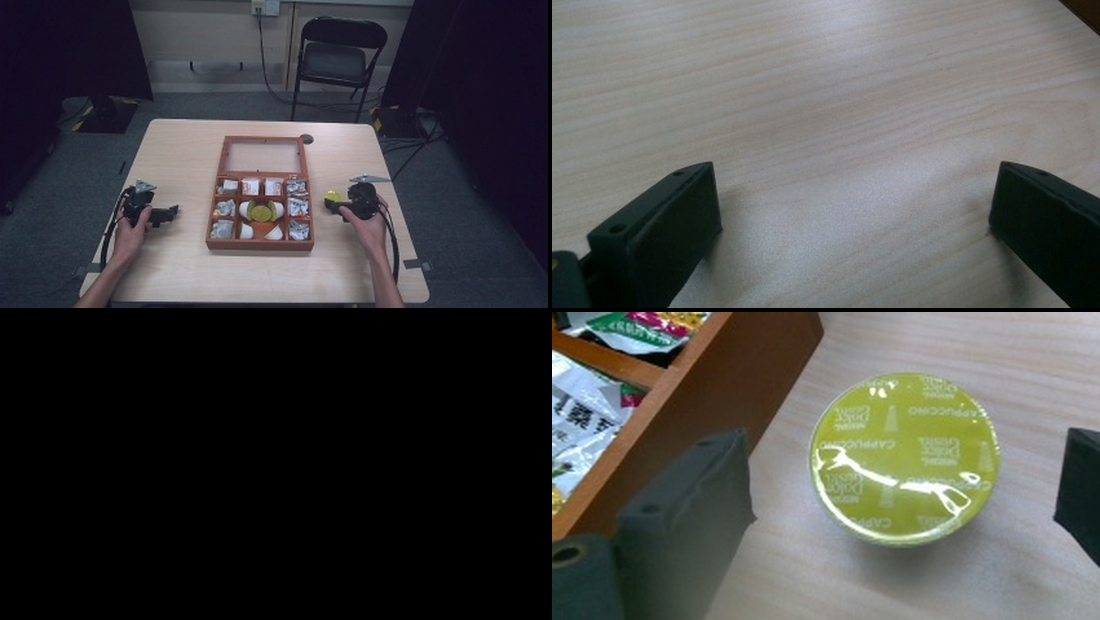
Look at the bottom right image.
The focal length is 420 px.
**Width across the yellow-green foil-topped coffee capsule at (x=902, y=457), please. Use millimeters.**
52mm

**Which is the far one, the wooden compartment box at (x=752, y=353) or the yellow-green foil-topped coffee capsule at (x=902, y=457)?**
The wooden compartment box

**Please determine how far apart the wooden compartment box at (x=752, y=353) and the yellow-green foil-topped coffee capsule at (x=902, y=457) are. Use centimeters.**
6.9cm

